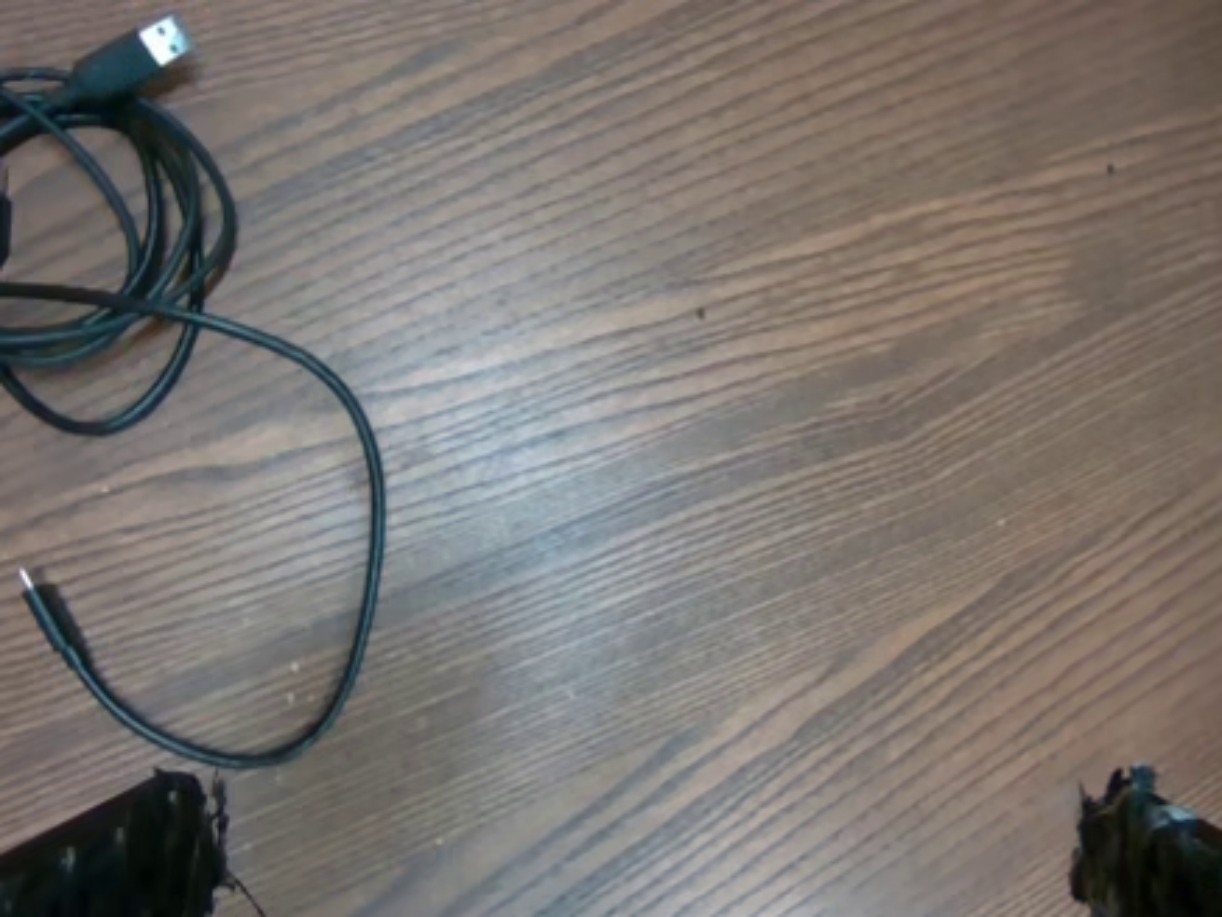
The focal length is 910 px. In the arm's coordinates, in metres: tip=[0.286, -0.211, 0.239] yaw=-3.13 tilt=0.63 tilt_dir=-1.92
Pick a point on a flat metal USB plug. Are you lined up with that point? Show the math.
Flat metal USB plug: pixel (166, 46)
Going straight down, the gripper lands at: (492, 678)
Offset right in the image ≈ -0.119 m
Offset up in the image ≈ 0.214 m
Image right, in the arm's axes = (cos(yaw), sin(yaw)) = (cos(-3.13), sin(-3.13)) = (-1.000, -0.012)
Image up, in the arm's axes = (-sin(yaw), cos(yaw)) = (0.012, -1.000)
Move = offset right × image right + offset up × image up = -0.119 × (-1.000, -0.012) + 0.214 × (0.012, -1.000) = (0.122, -0.213) m
Target = tip + move = (0.286, -0.211) + (0.122, -0.213) = (0.408, -0.424) m
Distance to move = √(0.122² + (-0.213)²) = 0.245 m
Lined up (within 0.02 m)? 0.245 ≥ 0.02, so no
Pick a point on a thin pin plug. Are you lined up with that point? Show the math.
Thin pin plug: pixel (32, 585)
Going straight down, the gripper lands at: (492, 678)
Offset right in the image ≈ -0.152 m
Offset up in the image ≈ 0.032 m
Image right, in the arm's axes = (cos(yaw), sin(yaw)) = (cos(-3.13), sin(-3.13)) = (-1.000, -0.012)
Image up, in the arm's axes = (-sin(yaw), cos(yaw)) = (0.012, -1.000)
Move = offset right × image right + offset up × image up = -0.152 × (-1.000, -0.012) + 0.032 × (0.012, -1.000) = (0.152, -0.030) m
Target = tip + move = (0.286, -0.211) + (0.152, -0.030) = (0.438, -0.241) m
Distance to move = √(0.152² + (-0.030)²) = 0.155 m
Lined up (within 0.02 m)? 0.155 ≥ 0.02, so no
